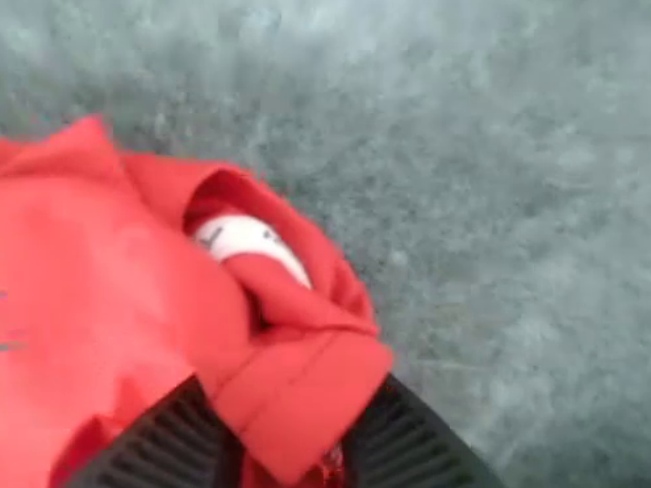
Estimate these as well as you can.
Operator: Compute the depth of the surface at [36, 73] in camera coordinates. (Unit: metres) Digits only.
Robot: 0.127
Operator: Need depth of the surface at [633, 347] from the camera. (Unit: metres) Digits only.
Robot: 0.150
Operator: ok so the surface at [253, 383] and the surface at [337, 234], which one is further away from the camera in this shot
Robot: surface at [337, 234]
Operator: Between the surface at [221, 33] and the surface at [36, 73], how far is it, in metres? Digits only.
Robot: 0.040
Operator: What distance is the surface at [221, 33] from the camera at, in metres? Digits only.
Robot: 0.124
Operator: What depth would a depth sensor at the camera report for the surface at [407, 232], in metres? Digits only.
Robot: 0.139
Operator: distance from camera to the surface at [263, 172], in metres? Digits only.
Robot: 0.135
